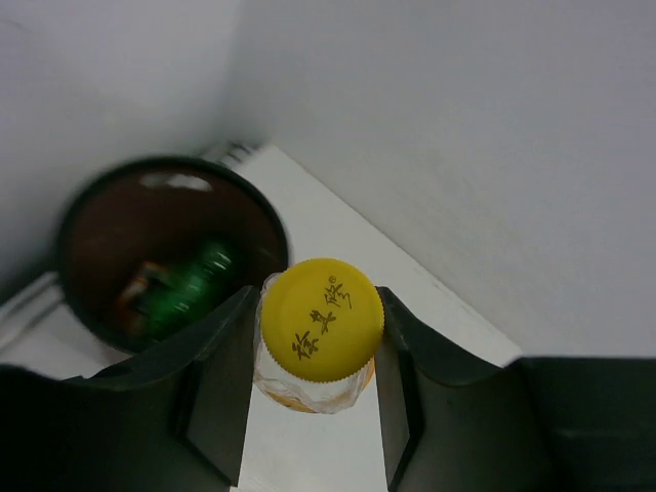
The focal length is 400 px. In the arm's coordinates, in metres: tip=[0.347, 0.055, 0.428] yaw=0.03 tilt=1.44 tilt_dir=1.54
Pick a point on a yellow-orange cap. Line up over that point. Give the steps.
Yellow-orange cap: at (322, 320)
Where the gripper would land: (182, 429)
Gap right in the image ≈ -0.012 m (measured in the arm's xy plane; from this camera angle, the point appears right of the landing spot)
Gap up in the image ≈ -0.025 m (measured in the arm's xy plane; from this camera angle, the point appears above the landing spot)
Image right, in the arm's axes = (cos(yaw), sin(yaw)) = (cos(0.03), sin(0.03)) = (1.000, 0.030)
Image up, in the arm's axes = (-sin(yaw), cos(yaw)) = (-0.030, 1.000)
Move = gap right × image right + gap up × image up = -0.012 × (1.000, 0.030) + (-0.025) × (-0.030, 1.000) = (-0.011, -0.025) m
New position = tip + move = (0.347, 0.055) + (-0.011, -0.025) = (0.336, 0.030) m
Distance to move = √((-0.011)² + (-0.025)²) = 0.027 m
Already lined up (within 0.02 m)? 0.027 ≥ 0.02, so no
